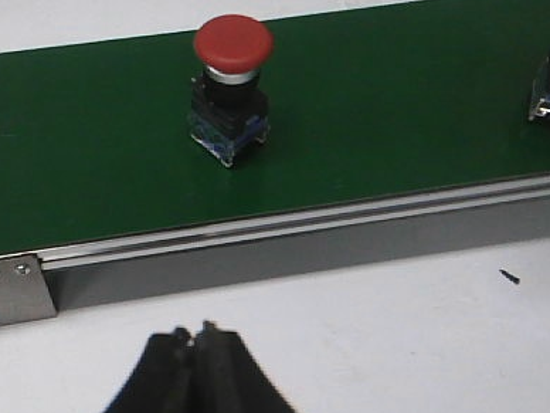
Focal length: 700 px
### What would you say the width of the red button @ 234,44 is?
0.039 m

